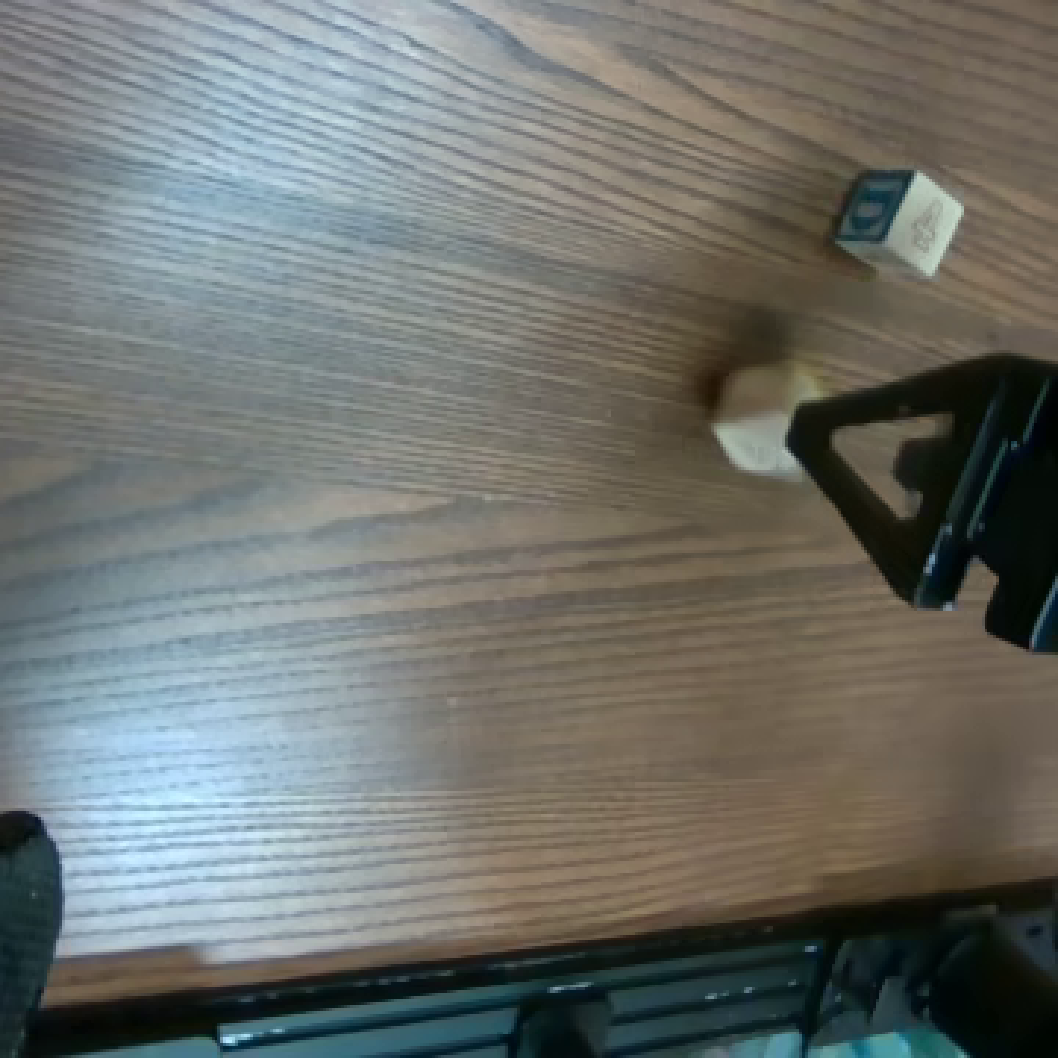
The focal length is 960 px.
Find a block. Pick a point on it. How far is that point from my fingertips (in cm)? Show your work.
Where the fingertips would meet: at (533, 869), depth ≈ 9.5 cm
Block: at (903, 216), depth ≈ 35.6 cm
Ahead = object depth − fingertip depth = 35.6 − 9.5 = 26.1 cm
Right of the fingertips ≈ 13.6 cm
Down from the fingertips ≈ -15.2 cm
Total distance = √(ahead² + right² + down²) = √(26.1² + 13.6² + (-15.2)²) = 33.1 cm
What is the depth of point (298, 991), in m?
0.382
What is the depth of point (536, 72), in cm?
31.3
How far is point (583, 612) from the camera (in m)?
0.387
